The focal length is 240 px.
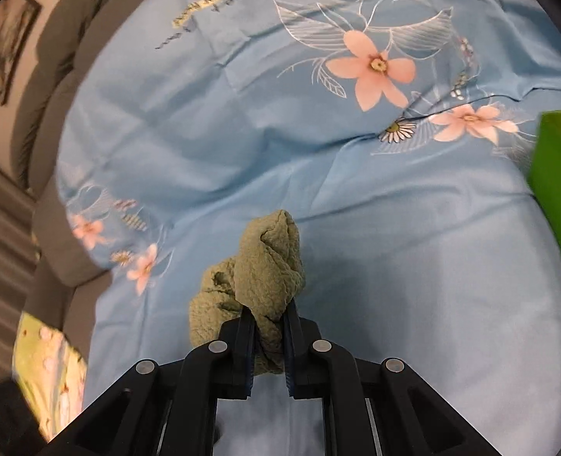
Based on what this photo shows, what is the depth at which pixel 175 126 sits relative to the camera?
0.909 ft

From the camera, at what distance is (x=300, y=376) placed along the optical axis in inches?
2.59

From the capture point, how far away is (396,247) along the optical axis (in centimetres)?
17.5

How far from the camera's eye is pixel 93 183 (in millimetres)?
365

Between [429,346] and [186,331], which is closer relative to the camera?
[429,346]

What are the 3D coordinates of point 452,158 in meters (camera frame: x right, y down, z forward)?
(0.165, -0.068, 0.179)

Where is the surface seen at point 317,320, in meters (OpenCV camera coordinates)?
(0.030, 0.074, 0.180)

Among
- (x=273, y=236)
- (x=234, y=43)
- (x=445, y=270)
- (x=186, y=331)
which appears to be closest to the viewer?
(x=273, y=236)

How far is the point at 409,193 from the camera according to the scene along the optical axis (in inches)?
7.42

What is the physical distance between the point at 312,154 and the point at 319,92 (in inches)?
3.29

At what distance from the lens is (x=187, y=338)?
9.73 inches

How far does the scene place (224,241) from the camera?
0.31 m

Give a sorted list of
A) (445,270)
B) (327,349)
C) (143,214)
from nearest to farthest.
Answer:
(327,349) < (445,270) < (143,214)

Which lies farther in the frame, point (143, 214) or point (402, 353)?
point (143, 214)

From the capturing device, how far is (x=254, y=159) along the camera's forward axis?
0.968 ft

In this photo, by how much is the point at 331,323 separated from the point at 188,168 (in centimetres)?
27.9

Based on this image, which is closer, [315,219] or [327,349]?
[327,349]

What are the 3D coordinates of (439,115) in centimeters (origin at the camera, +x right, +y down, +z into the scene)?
(19.6, -14.0, 22.2)

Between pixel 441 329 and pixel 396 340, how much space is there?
34 mm

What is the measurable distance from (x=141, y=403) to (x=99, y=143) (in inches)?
16.75

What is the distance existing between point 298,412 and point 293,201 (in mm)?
214

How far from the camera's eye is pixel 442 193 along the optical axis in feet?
0.55

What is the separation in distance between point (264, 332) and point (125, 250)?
499mm
